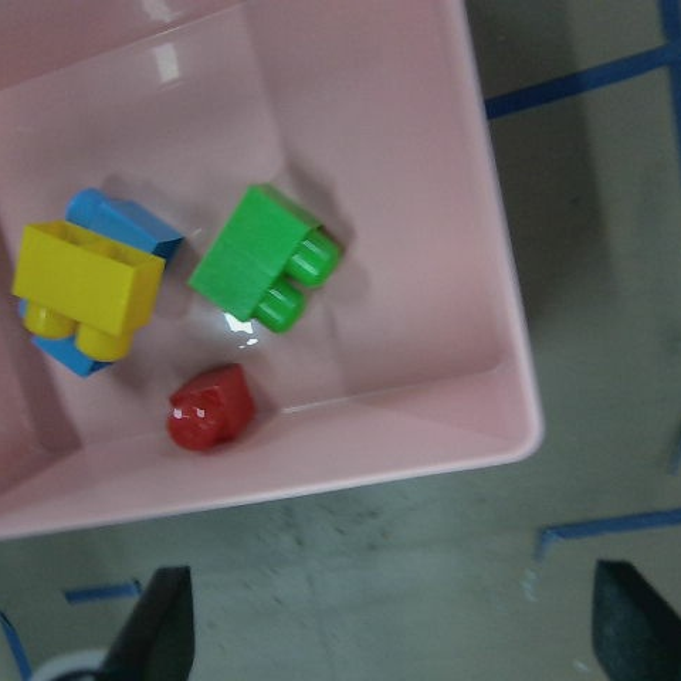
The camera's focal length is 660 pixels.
Break down the path from the hand to the red block near (213, 407) into its three gripper-frame parts. 0.083 metres to the left, 0.003 metres up, 0.202 metres forward
Is the fingertip distance to the yellow block near (87, 284) shorter than 0.46 metres? (yes/no) yes
